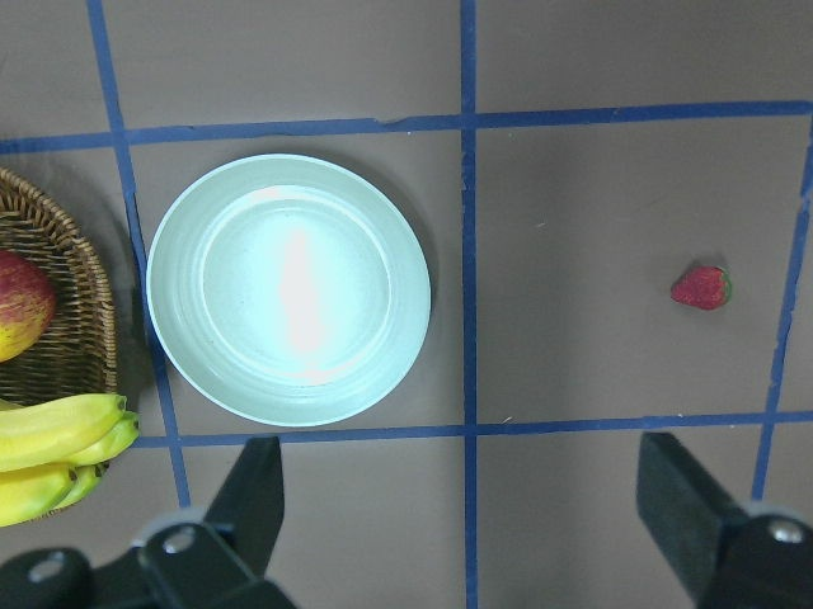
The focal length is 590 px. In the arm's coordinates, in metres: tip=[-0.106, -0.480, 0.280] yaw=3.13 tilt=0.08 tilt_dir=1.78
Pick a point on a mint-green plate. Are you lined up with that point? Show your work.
Mint-green plate: pixel (288, 278)
Going straight down, the gripper lands at: (433, 246)
Offset right in the image: about -0.104 m
Offset up in the image: about -0.020 m
Image right, in the arm's axes = (cos(yaw), sin(yaw)) = (cos(3.13), sin(3.13)) = (-1.000, 0.012)
Image up, in the arm's axes = (-sin(yaw), cos(yaw)) = (-0.012, -1.000)
Move = offset right * image right + offset up * image up = -0.104 * (-1.000, 0.012) + (-0.020) * (-0.012, -1.000) = (0.104, 0.019) m
Goal = tip + move = (-0.106, -0.480) + (0.104, 0.019) = (-0.002, -0.461) m
Length of the move = sqrt(0.104^2 + 0.019^2) = 0.106 m
Lined up (within 0.02 m)? 0.106 >= 0.02, so no
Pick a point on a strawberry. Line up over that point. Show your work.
Strawberry: pixel (704, 288)
Going straight down, the gripper lands at: (433, 246)
Offset right in the image: about 0.187 m
Offset up in the image: about -0.029 m
Image right, in the arm's axes = (cos(yaw), sin(yaw)) = (cos(3.13), sin(3.13)) = (-1.000, 0.012)
Image up, in the arm's axes = (-sin(yaw), cos(yaw)) = (-0.012, -1.000)
Move = offset right * image right + offset up * image up = 0.187 * (-1.000, 0.012) + (-0.029) * (-0.012, -1.000) = (-0.187, 0.031) m
Goal = tip + move = (-0.106, -0.480) + (-0.187, 0.031) = (-0.293, -0.449) m
Length of the move = sqrt((-0.187)^2 + 0.031^2) = 0.190 m
Lined up before the move (within 0.02 m)? 0.190 >= 0.02, so no
